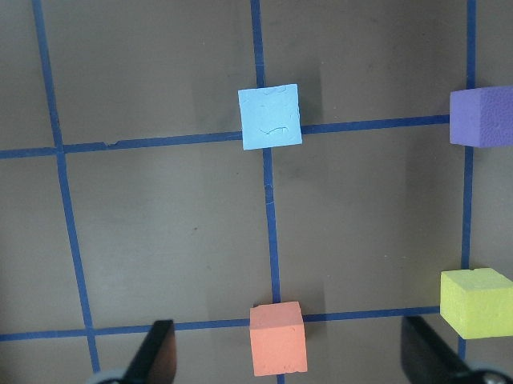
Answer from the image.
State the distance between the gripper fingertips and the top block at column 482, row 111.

Approximately 32.3 centimeters.

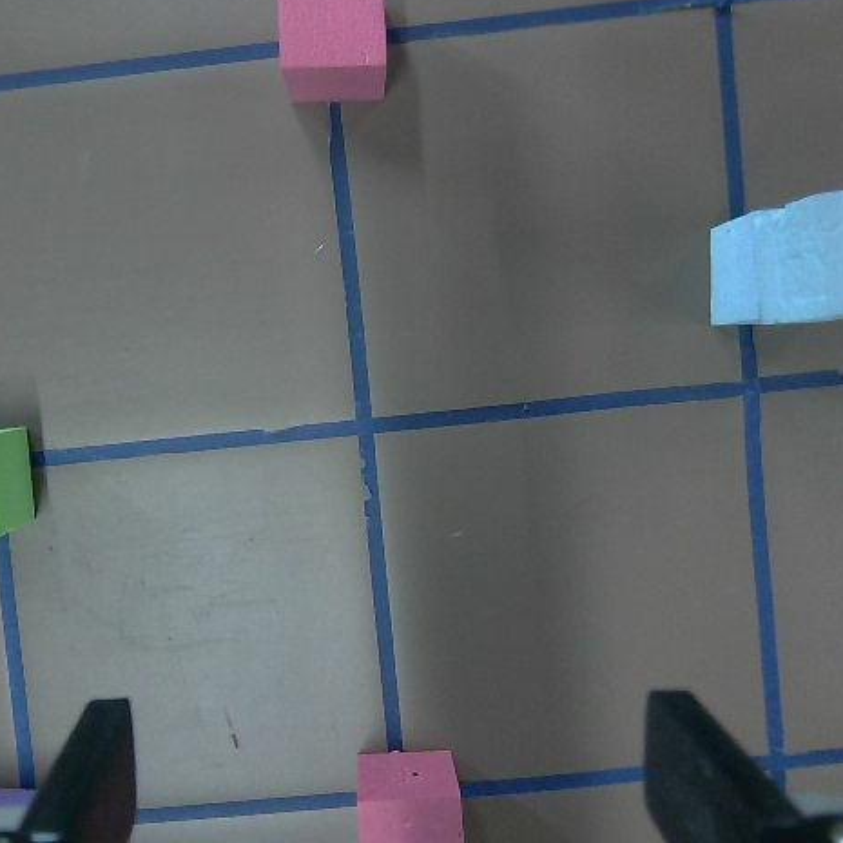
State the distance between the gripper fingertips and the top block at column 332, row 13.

Approximately 40.9 centimeters.

